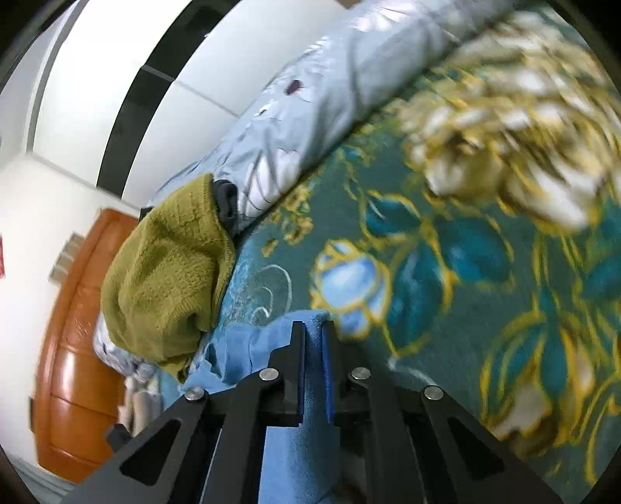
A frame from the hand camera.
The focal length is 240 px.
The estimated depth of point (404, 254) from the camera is 138 millimetres.
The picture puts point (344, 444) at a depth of 114 millimetres.
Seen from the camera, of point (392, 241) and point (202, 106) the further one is point (202, 106).
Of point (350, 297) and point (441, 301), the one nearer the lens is point (441, 301).
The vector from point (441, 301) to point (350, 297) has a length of 65 millimetres.
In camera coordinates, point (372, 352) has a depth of 131 millimetres.
